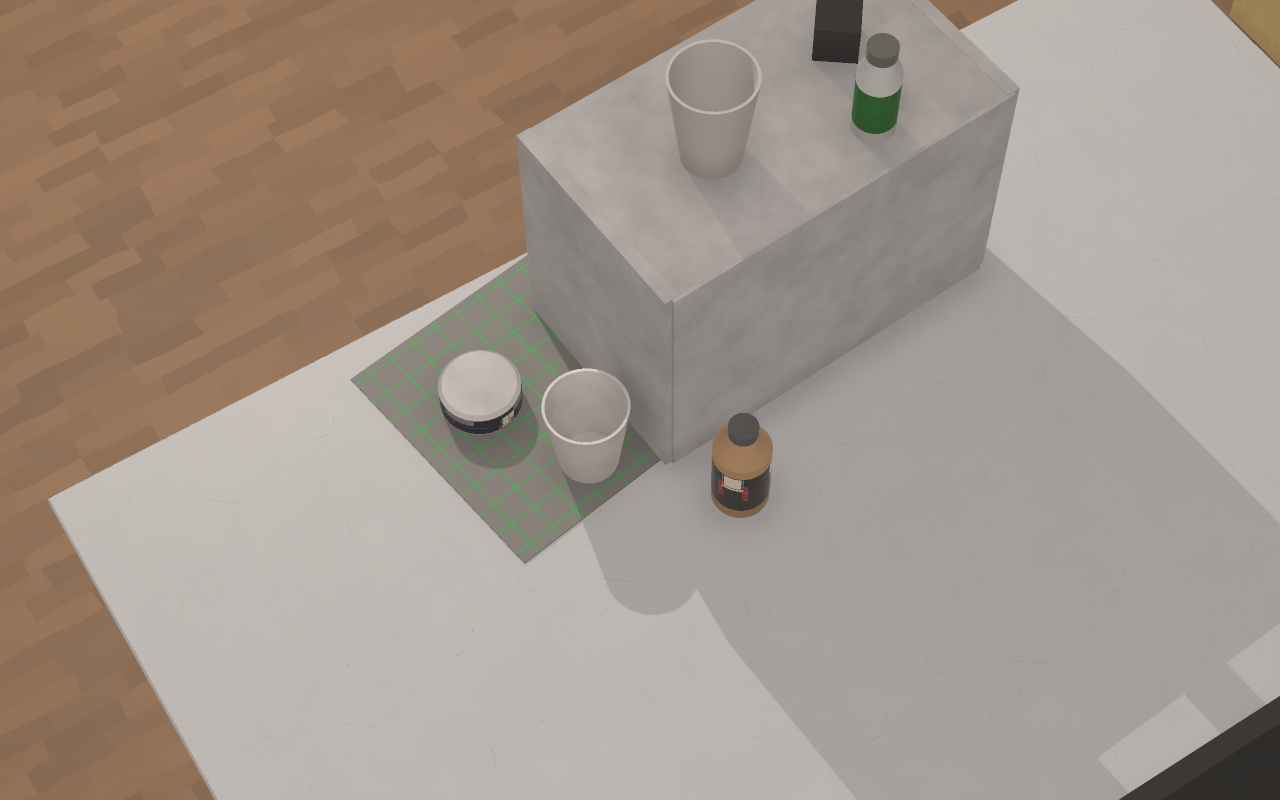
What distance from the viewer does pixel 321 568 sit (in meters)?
2.187

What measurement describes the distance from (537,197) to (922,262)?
1.343 ft

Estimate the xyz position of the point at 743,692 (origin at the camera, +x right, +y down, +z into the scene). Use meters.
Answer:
(0.098, 0.278, 2.113)

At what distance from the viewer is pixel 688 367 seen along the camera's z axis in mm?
2106

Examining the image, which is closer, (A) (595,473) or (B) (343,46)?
(A) (595,473)

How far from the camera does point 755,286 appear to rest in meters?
2.070

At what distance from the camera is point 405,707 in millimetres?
2109

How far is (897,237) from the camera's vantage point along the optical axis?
218.2cm

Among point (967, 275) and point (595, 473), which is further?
point (967, 275)

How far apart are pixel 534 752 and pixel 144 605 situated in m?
0.415

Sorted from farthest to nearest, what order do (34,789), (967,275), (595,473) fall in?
1. (34,789)
2. (967,275)
3. (595,473)

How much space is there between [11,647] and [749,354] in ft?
4.730

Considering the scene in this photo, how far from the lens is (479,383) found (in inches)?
88.71

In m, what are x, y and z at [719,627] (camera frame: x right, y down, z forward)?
(0.077, 0.220, 2.149)

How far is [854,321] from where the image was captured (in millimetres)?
2264

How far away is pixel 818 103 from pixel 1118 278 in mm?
445

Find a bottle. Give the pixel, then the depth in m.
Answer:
(741,467), 2.132 m

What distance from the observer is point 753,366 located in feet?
7.195

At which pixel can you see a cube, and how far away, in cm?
[837,31], 209.9 cm
